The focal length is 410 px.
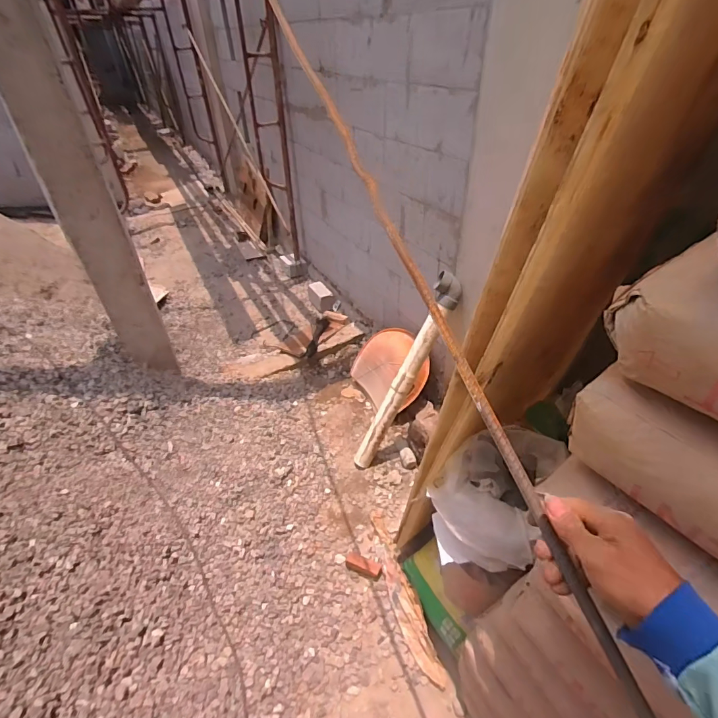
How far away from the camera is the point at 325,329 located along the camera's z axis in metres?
2.77

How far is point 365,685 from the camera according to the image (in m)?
1.23

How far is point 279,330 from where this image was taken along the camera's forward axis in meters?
2.82

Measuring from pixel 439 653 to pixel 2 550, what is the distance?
129.7cm

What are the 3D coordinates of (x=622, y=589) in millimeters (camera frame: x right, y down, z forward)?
(199, 175, 309)

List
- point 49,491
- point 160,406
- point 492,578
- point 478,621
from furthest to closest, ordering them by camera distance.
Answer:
point 160,406 > point 49,491 > point 492,578 > point 478,621

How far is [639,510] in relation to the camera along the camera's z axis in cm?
49.8

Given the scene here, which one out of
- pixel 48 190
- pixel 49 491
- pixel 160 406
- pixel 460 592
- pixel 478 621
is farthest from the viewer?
pixel 160 406

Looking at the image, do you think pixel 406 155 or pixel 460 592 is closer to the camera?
pixel 460 592

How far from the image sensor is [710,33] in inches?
16.95

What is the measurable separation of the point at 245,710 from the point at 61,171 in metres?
1.80

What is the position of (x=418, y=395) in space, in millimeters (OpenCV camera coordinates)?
(296, 181, 2028)

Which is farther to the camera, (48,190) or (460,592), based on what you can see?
(48,190)

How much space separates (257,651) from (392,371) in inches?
48.61

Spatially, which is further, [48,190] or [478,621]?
[48,190]

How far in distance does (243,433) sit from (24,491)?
792 mm

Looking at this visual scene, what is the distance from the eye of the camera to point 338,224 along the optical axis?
263.7 centimetres

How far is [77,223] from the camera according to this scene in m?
1.56

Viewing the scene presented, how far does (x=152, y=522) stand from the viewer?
1408 millimetres

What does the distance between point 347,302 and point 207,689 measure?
225.6 cm

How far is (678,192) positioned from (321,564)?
4.930 ft

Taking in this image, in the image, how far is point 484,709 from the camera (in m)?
1.02

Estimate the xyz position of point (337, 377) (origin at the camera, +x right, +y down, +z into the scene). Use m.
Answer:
(-0.131, 0.115, 2.507)
